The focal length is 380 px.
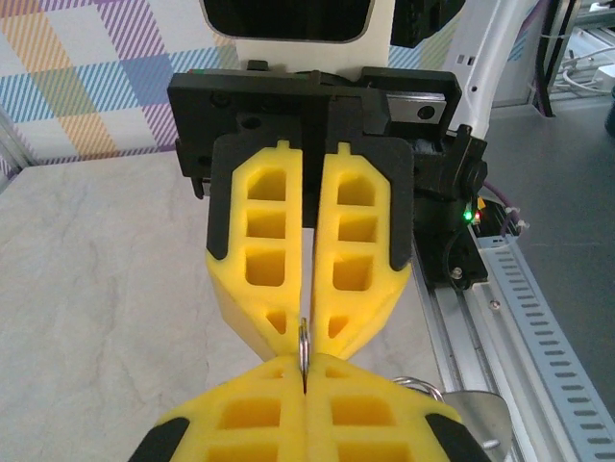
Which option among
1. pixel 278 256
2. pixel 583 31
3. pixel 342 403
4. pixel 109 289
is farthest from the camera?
pixel 583 31

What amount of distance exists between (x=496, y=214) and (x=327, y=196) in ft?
1.54

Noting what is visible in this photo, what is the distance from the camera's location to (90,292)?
19.48 inches

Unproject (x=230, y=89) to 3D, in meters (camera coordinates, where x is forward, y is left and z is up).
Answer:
(0.116, 0.022, 0.044)

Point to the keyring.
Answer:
[303,346]

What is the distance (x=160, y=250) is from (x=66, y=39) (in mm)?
424

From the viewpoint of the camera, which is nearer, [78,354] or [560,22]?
[78,354]

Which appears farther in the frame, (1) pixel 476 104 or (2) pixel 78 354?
(2) pixel 78 354

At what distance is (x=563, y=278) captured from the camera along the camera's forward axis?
1.371 feet

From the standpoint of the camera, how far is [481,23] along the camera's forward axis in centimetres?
34.8

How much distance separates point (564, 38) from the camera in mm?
616

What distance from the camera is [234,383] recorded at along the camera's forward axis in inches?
2.94

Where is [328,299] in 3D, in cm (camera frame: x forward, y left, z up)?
(9.6, -0.7, -1.7)

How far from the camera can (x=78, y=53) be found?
656 millimetres

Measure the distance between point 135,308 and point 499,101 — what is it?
0.70 metres

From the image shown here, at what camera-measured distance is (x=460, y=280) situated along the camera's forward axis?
42.4cm

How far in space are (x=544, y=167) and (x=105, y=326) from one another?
0.64m

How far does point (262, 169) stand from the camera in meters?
0.11
